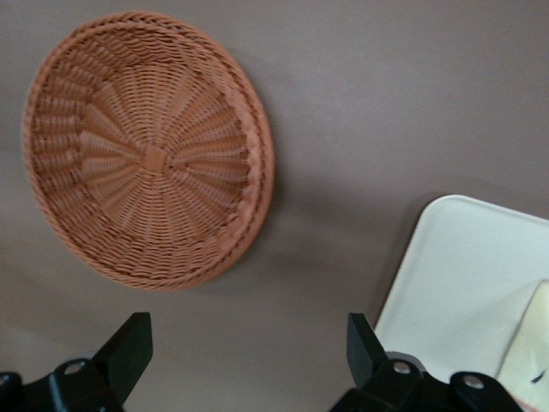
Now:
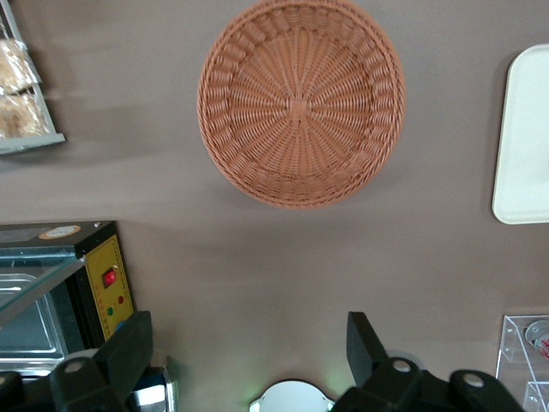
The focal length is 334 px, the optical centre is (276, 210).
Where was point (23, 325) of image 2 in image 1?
out of view
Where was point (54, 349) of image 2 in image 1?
out of view
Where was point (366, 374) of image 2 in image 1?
on the gripper
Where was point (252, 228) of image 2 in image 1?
[80, 275]
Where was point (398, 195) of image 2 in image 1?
[254, 305]
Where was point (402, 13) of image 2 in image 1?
[314, 91]
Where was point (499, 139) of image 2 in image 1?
[392, 288]
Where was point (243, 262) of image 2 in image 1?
[61, 309]
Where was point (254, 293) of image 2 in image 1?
[65, 349]
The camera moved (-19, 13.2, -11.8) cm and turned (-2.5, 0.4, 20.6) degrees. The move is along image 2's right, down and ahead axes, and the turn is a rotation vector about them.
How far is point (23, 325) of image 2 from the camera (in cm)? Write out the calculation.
Match in image 1: out of view, so can't triangulate
Depth ≈ 53.2 cm
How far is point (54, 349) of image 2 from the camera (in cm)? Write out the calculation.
Match in image 1: out of view, so can't triangulate
Depth ≈ 53.8 cm
